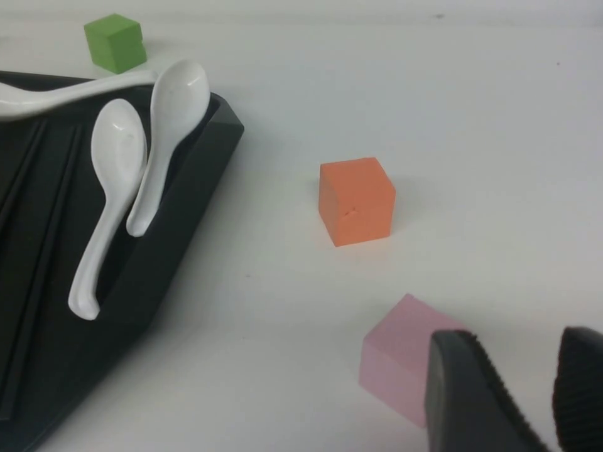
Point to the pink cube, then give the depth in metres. <397, 364>, 0.244 m
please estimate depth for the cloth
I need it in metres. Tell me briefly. I can't see the cloth here.
